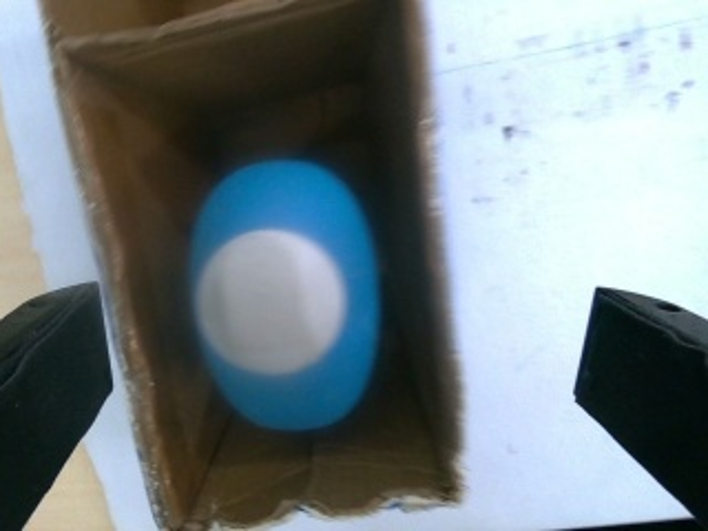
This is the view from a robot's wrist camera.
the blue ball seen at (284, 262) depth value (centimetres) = 10.8
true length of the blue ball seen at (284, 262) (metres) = 0.076
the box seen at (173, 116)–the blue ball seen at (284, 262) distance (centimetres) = 14.1
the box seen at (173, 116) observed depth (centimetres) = 21.9
